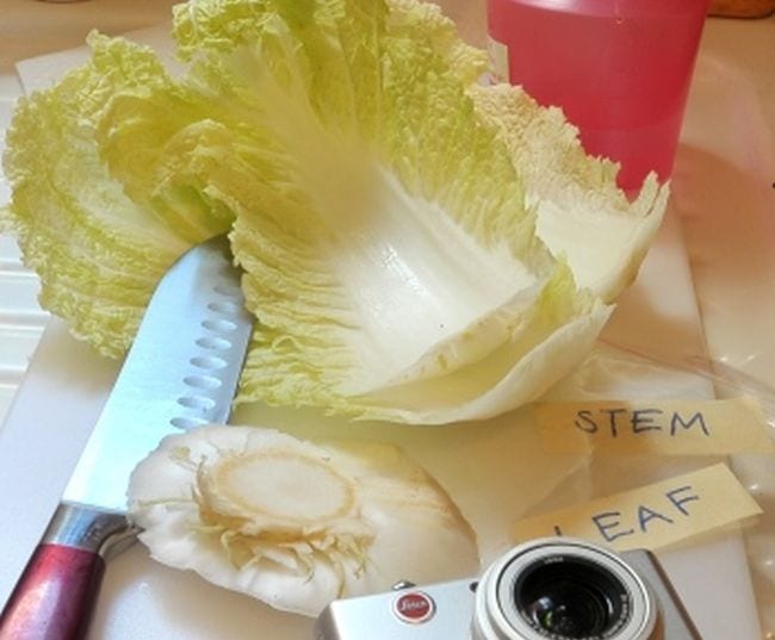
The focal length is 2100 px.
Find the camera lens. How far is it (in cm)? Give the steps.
Position in the image: (571, 598)
Opposite edges: (514, 588), (626, 609)
Apparent size = √((626 - 514)² + (609 - 588)²) = 114 px
Physical size ≈ 3.2 cm
Depth = focal length · physical size / apparent size = 2100 · 3.2 / 114 = 58.9 cm
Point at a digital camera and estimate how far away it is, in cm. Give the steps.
Position in the image: (526, 602)
Opposite edges: (318, 620), (673, 591)
Apparent size = √((673 - 318)² + (620 - 591)²) = 356 px
Physical size ≈ 10.1 cm
Depth = focal length · physical size / apparent size = 2100 · 10.1 / 356 = 59.6 cm
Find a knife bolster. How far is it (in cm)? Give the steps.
Position in the image: (90, 529)
Opposite edges: (49, 524), (136, 535)
Apparent size = √((136 - 49)² + (535 - 524)²) = 88 px
Physical size ≈ 2.8 cm
Depth = focal length · physical size / apparent size = 2100 · 2.8 / 88 = 66.8 cm
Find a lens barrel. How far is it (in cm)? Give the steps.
Position in the image: (563, 595)
Opposite edges: (477, 592), (651, 597)
Apparent size = √((651 - 477)² + (597 - 592)²) = 174 px
Physical size ≈ 4.9 cm
Depth = focal length · physical size / apparent size = 2100 · 4.9 / 174 = 59.1 cm
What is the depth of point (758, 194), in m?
0.894
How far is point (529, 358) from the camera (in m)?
0.684
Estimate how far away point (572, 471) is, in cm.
70.8
